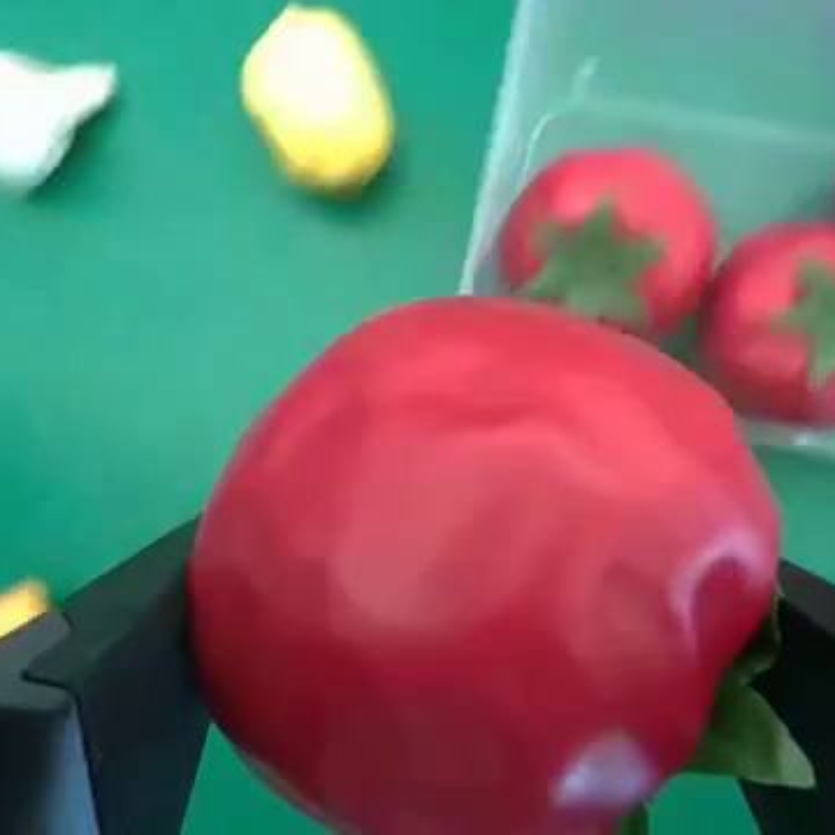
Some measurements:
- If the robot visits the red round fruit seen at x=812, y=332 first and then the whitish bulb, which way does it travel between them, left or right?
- Left.
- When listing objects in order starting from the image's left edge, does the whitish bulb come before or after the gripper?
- Before.
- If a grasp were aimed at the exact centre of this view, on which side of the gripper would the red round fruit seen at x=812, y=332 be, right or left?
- Right.
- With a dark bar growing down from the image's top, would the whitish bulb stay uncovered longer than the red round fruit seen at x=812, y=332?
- No.
